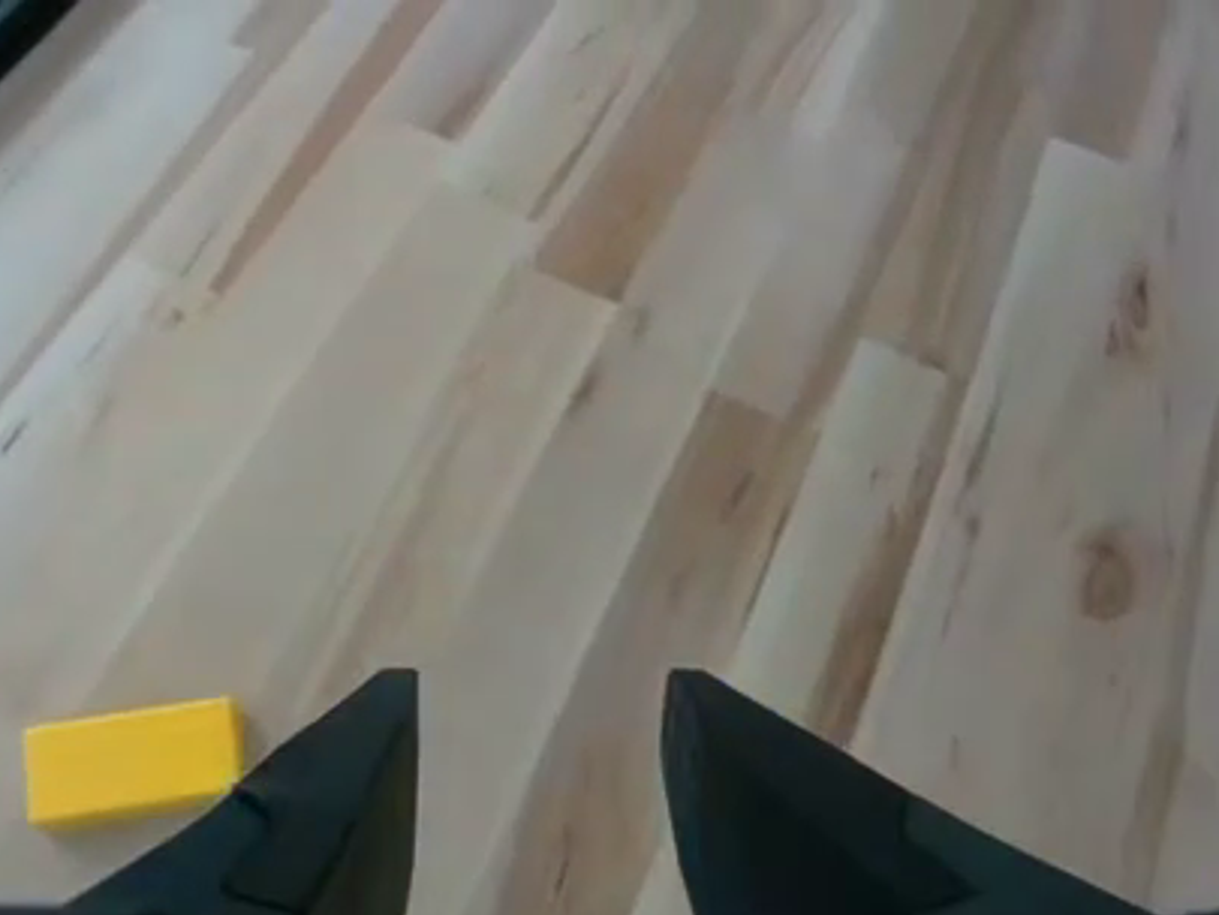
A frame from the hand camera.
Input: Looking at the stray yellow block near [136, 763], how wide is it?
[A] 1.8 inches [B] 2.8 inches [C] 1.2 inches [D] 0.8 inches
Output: [C]
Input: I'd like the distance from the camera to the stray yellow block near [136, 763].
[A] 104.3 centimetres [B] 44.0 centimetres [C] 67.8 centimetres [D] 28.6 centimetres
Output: [D]
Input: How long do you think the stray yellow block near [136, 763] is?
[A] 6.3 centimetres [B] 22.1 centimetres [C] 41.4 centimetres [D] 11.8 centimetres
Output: [A]
